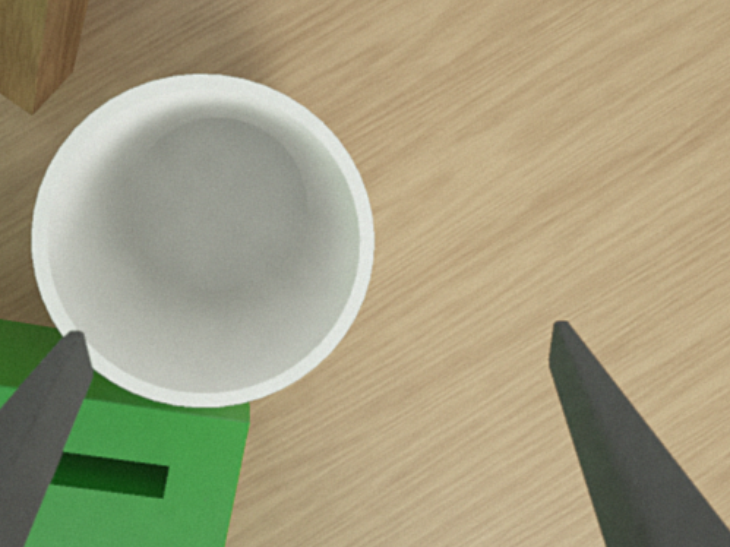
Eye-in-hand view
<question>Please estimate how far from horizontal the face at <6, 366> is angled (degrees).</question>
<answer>90</answer>
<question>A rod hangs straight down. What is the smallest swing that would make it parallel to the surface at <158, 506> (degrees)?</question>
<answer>89</answer>
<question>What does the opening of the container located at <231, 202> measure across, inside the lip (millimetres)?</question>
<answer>83</answer>
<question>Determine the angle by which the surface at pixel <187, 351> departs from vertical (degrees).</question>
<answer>1</answer>
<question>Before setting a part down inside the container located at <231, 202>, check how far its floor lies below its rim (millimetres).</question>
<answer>122</answer>
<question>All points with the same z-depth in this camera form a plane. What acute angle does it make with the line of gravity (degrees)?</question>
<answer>76</answer>
